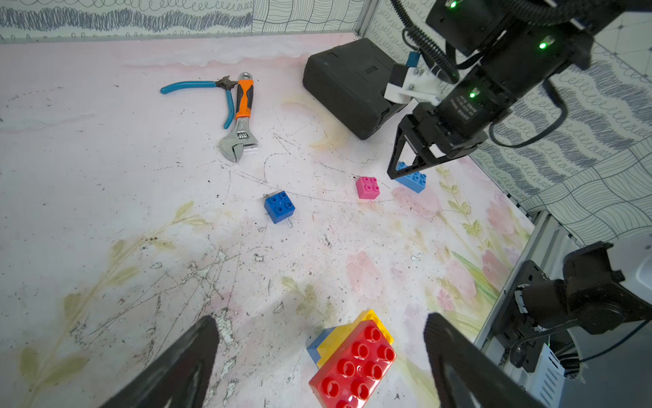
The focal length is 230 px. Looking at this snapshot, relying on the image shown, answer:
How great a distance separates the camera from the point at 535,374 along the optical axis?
1.118 feet

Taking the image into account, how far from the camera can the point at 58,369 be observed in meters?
0.20

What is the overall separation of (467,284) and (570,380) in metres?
0.19

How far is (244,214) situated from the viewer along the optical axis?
0.32 meters

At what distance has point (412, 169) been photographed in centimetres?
30.8

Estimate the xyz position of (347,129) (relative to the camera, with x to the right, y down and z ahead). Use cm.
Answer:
(5.5, -13.5, 48.1)

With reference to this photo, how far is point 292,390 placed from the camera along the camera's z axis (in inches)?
9.59

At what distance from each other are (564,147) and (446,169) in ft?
0.87

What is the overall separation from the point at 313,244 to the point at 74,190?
0.962 ft

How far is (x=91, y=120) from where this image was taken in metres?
0.31

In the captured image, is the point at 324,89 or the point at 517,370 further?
the point at 324,89

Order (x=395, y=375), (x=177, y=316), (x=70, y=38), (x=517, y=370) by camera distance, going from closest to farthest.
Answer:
(x=177, y=316), (x=395, y=375), (x=517, y=370), (x=70, y=38)

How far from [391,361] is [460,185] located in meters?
0.45

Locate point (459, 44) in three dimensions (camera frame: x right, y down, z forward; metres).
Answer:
(0.140, -0.147, 0.232)

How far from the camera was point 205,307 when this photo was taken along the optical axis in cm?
25.3

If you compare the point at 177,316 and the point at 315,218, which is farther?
the point at 315,218

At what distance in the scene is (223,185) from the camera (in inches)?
13.00

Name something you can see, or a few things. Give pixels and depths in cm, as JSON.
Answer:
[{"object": "black case", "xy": [349, 84], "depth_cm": 44.5}, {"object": "dark blue square brick", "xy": [279, 206], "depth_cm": 31.7}, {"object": "pink square brick", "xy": [367, 187], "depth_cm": 39.3}, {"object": "orange-handled wrench", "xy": [243, 102], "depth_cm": 40.0}]
